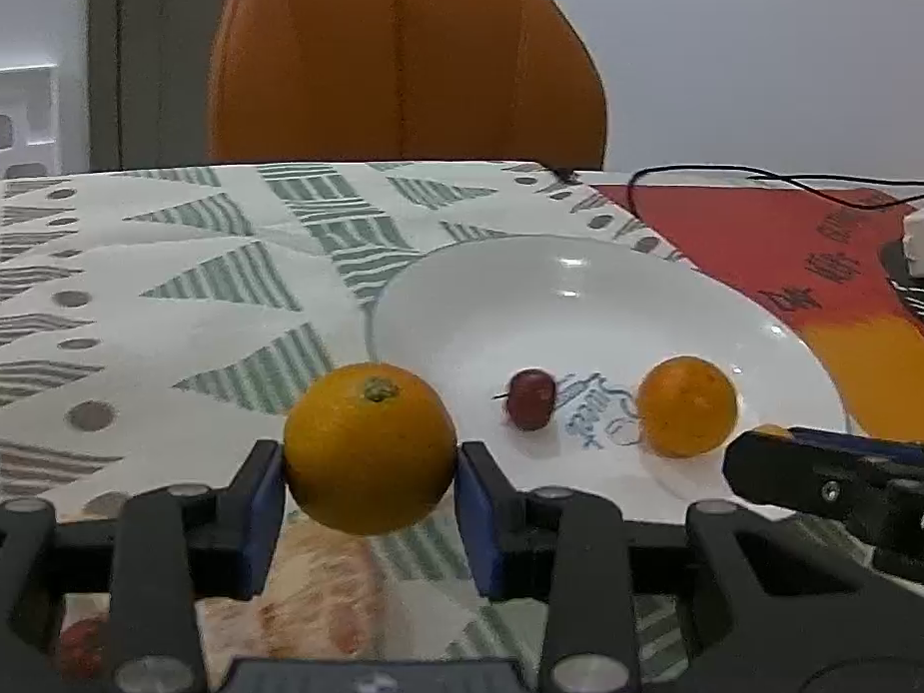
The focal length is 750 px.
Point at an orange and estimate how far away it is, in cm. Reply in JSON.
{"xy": [372, 442], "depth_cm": 13.8}
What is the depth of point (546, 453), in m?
0.282
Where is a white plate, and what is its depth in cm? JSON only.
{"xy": [582, 312], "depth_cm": 36.1}
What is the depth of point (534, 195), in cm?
52.8
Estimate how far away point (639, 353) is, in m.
0.346
